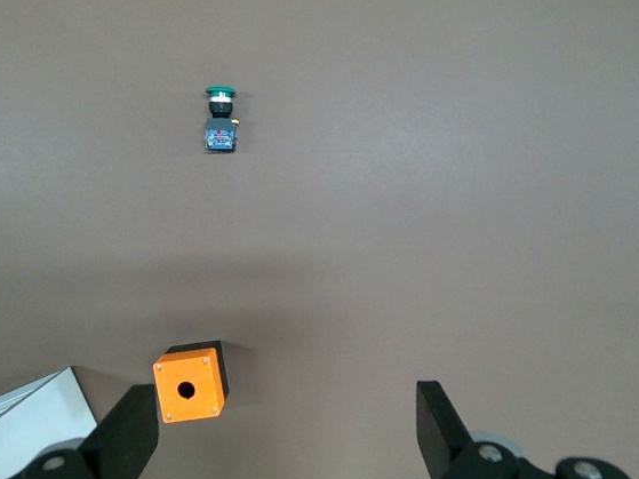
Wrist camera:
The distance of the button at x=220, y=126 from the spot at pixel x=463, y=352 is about 43.8 centimetres.
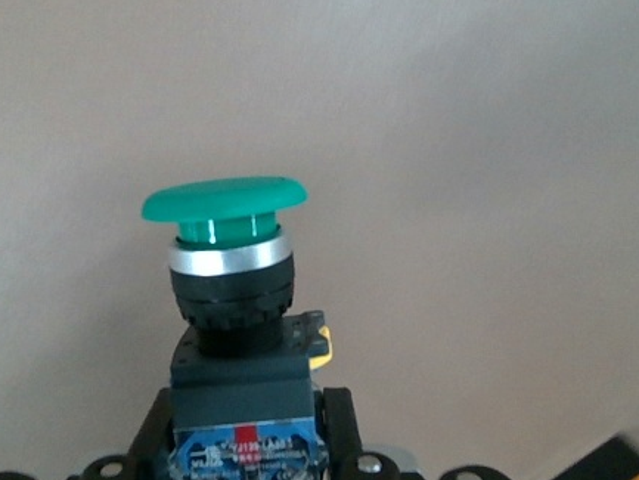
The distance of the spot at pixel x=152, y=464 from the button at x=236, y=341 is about 3.1 centimetres.
